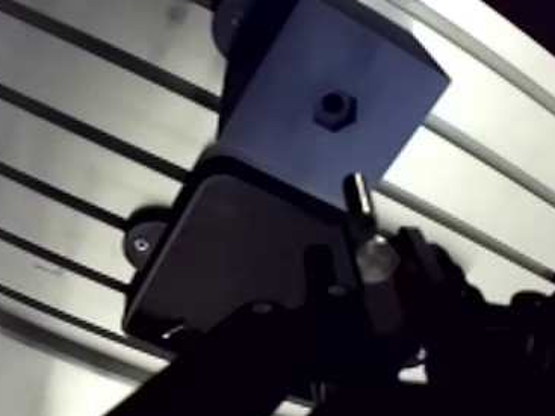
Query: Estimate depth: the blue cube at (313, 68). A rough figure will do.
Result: The blue cube at (313, 68) appears at a camera distance of 23 cm.
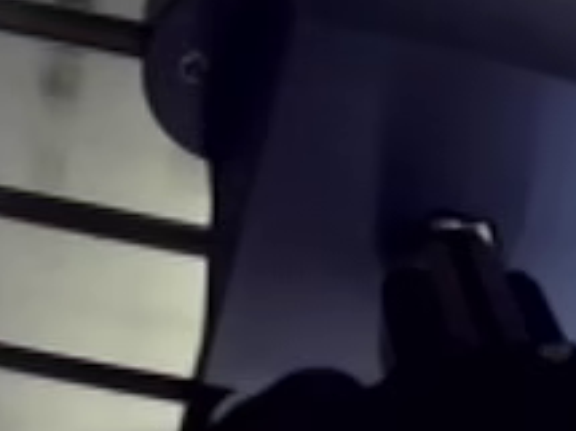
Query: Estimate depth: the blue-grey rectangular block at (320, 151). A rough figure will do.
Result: The blue-grey rectangular block at (320, 151) appears at a camera distance of 17 cm.
